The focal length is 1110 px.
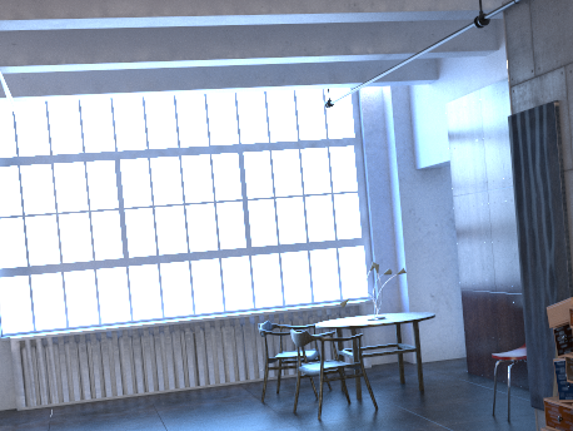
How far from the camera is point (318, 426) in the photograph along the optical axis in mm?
10103

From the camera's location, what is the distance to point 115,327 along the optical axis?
13.7m

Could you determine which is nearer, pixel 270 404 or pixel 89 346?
pixel 270 404

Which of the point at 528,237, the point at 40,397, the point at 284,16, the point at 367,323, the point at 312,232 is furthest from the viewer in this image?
the point at 312,232

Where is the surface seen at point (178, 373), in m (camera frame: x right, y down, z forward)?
(-1.32, 1.95, 13.82)

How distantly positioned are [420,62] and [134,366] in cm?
504

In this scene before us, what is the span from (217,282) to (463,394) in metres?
4.22

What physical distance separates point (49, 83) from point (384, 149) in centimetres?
447

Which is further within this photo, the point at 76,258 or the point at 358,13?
the point at 76,258

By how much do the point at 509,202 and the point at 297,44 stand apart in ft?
8.65

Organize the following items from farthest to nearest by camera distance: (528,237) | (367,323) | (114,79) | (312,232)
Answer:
(312,232) → (114,79) → (367,323) → (528,237)

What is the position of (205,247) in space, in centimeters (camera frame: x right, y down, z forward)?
(-101, 41, 1426)

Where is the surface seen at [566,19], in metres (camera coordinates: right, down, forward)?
(1.85, -1.30, 7.24)

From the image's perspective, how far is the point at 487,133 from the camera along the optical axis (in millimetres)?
11582

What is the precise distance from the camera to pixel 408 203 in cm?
1424

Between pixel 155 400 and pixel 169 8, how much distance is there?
232 inches

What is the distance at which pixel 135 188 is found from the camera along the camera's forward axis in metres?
14.1

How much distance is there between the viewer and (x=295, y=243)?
569 inches

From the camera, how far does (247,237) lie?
14356 mm

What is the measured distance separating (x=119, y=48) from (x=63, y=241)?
4.09 metres

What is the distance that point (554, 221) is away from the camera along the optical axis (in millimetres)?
7548

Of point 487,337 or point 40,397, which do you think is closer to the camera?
point 487,337

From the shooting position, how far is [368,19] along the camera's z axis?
9164mm
